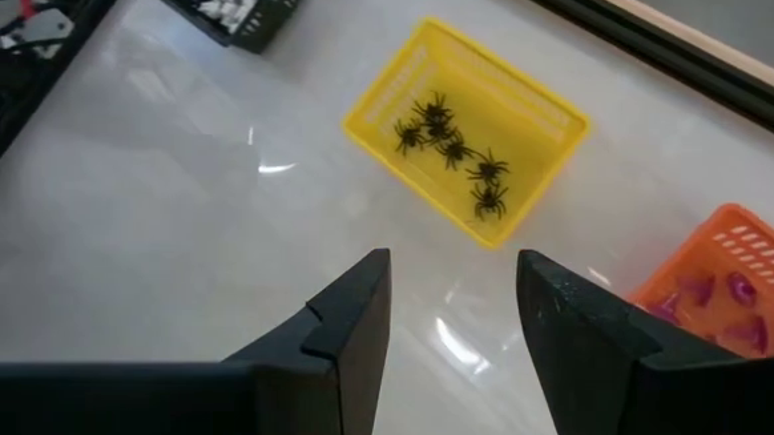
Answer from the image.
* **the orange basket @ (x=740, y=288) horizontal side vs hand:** Right
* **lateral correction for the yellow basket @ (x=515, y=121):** Right by 64 mm
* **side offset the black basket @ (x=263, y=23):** Left by 167 mm
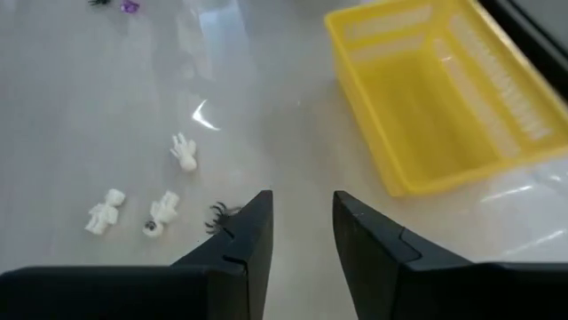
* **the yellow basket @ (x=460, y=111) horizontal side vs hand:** Right
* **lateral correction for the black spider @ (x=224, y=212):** Left by 54 mm
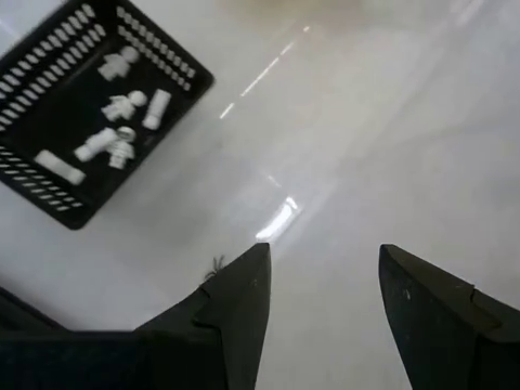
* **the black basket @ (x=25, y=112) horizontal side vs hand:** Left
